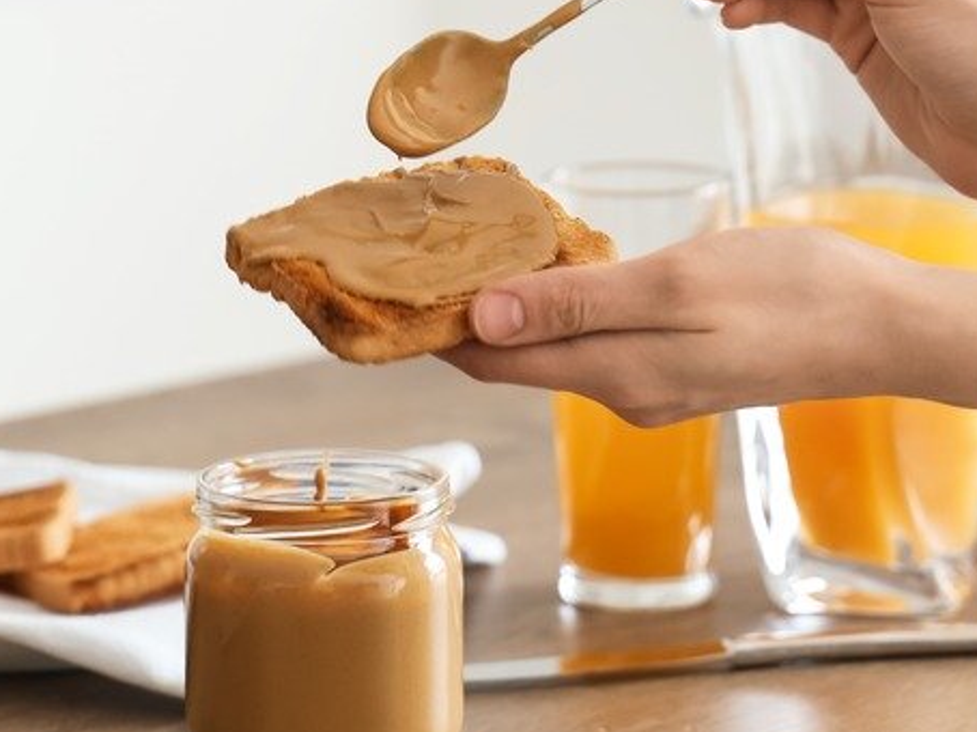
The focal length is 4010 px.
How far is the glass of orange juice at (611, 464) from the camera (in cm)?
118.0
